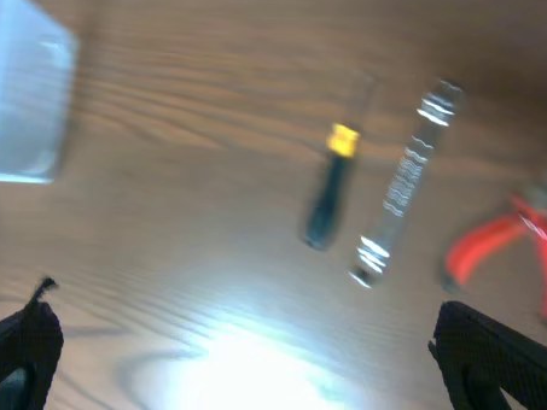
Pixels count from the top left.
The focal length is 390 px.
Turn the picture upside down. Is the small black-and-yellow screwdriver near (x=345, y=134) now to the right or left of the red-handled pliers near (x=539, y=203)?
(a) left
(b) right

b

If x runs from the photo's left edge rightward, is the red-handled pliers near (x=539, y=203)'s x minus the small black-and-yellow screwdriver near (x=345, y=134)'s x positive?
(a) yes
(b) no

a

